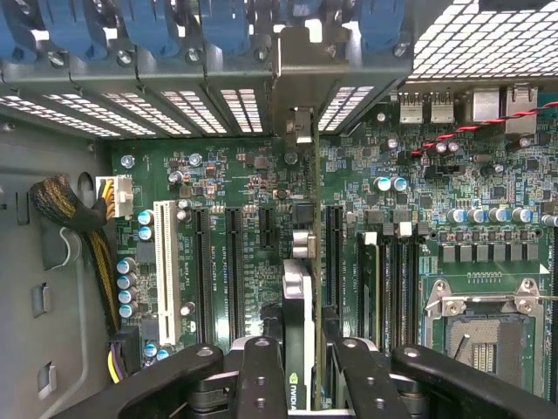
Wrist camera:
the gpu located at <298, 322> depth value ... 13.1 cm.
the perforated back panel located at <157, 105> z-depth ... 13.0 cm.
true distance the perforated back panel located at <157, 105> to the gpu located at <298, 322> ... 9.9 cm.
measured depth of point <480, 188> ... 21.1 cm.
